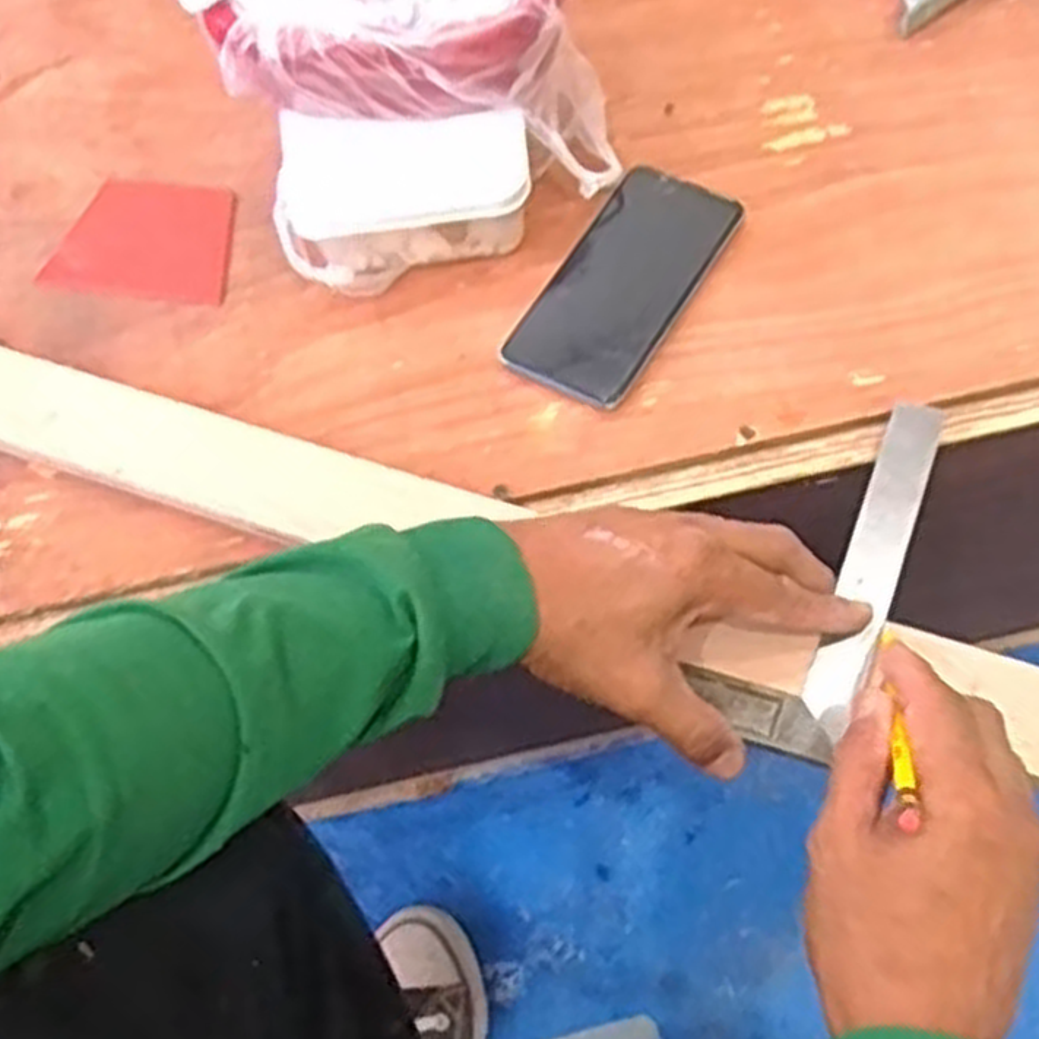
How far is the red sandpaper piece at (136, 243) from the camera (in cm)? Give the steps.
Edge pixels: (41, 267), (227, 287)
Real size across the line of sight ≈ 10.9 cm
Size in the image = √((227 - 41)² + (287 - 267)²) = 187 px
Focal length ≈ 1150 px
Distance from the camera = focal length × real size / size in the image = 1150 × 10.9 / 187 = 67.0 cm
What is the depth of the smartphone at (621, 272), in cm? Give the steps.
Edge pixels: (691, 183), (552, 390)
Real size across the line of sight ≈ 13.9 cm
Size in the image = √((691 - 552)² + (390 - 183)²) = 249 px
Distance from the camera = focal length × real size / size in the image = 1150 × 13.9 / 249 = 64.2 cm
